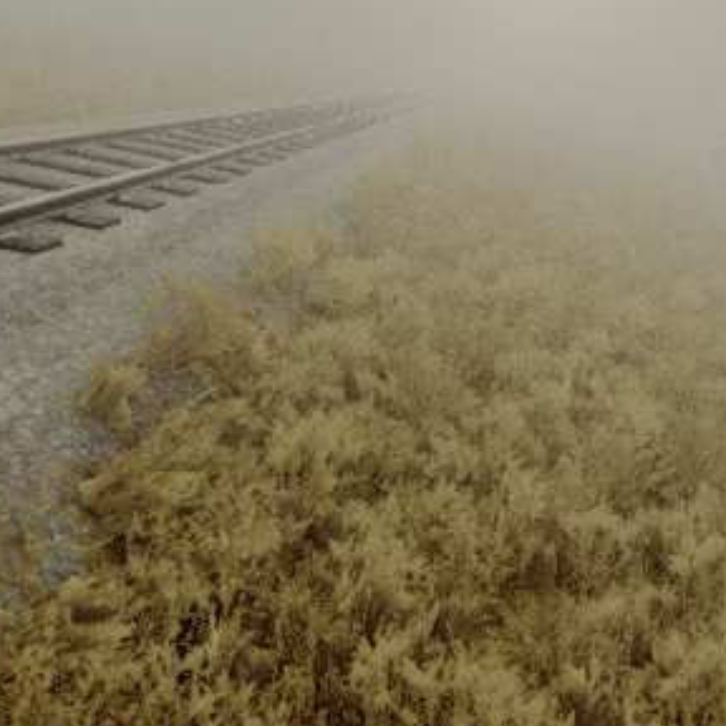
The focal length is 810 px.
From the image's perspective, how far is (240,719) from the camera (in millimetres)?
3626

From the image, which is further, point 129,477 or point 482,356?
point 482,356

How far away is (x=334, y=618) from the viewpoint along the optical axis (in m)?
4.30

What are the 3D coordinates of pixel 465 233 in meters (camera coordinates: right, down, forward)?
(1.68, -2.14, 12.89)

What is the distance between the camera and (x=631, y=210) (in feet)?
62.9

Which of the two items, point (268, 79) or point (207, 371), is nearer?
point (207, 371)

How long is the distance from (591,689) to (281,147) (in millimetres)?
12826

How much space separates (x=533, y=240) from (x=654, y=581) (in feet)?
28.9

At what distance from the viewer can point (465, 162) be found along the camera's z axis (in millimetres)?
20485

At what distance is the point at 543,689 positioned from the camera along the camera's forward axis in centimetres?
380

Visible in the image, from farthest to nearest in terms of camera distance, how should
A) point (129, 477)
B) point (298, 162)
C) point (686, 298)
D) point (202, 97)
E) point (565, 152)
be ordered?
point (565, 152) → point (202, 97) → point (298, 162) → point (686, 298) → point (129, 477)

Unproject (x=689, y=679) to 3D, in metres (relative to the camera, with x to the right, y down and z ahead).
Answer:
(1.48, 1.40, 3.67)

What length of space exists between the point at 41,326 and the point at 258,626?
292 cm

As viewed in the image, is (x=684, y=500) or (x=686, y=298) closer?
(x=684, y=500)

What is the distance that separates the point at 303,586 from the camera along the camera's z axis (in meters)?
4.56

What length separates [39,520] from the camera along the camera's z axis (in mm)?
4401

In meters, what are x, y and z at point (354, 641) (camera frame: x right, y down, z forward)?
(0.01, 1.17, 3.82)

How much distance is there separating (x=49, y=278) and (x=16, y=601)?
3385 millimetres

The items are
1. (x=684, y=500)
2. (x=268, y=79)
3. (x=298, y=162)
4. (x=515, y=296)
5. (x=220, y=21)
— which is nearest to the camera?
(x=684, y=500)

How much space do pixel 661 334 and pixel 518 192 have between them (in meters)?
8.07

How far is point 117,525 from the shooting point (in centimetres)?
463

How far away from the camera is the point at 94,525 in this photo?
4.62 meters
